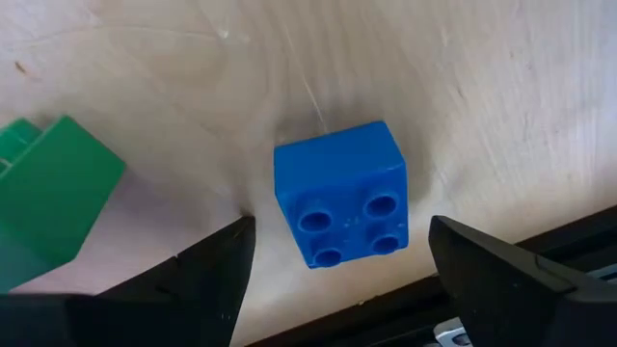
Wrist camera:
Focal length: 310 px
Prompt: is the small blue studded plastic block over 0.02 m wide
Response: yes

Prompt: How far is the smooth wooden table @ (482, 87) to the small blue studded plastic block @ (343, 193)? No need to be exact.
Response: 0.05 m

